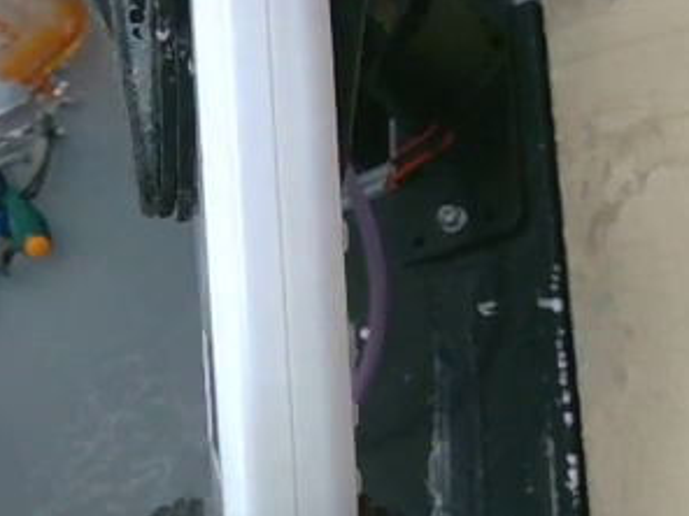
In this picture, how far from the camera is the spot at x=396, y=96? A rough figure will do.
0.50 metres.

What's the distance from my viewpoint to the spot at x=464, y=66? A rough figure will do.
0.49 metres.

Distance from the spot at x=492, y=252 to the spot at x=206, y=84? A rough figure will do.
0.36 metres.

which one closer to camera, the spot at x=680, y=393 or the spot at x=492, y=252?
The spot at x=680, y=393.

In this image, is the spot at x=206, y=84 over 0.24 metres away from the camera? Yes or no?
No.

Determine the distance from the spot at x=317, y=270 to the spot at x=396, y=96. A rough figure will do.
0.39 metres.

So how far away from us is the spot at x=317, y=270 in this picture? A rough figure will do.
0.12 metres.

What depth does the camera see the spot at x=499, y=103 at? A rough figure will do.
0.50 metres.

